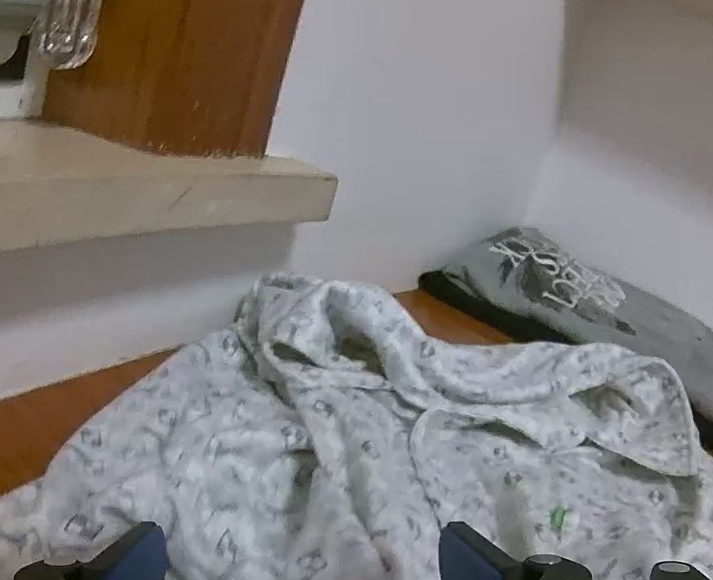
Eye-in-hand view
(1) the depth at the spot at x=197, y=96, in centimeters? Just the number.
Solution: 26.1
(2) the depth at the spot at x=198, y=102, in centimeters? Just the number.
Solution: 26.3
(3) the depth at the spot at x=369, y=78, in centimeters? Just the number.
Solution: 38.6
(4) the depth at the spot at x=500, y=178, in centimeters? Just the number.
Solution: 67.0
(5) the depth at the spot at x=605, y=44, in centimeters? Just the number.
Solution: 73.6
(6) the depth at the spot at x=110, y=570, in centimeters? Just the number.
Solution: 9.9
